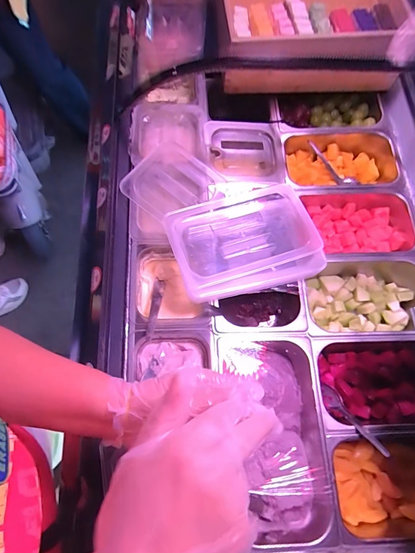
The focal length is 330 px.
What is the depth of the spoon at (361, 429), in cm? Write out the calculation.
Edges: (321, 383), (386, 458)
True span across the line of sight ≈ 17.2 cm
Apparent span = √((386 - 321)² + (458 - 383)²) = 99 px
Distance = focal length × true span / apparent span = 330 × 17.2 / 99 = 57.3 cm
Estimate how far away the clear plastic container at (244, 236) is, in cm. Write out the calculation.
Edges: (177, 263), (315, 227)
True span across the line of sight ≈ 27.6 cm
Apparent span = √((315 - 177)² + (263 - 227)²) = 143 px
Distance = focal length × true span / apparent span = 330 × 27.6 / 143 = 63.7 cm
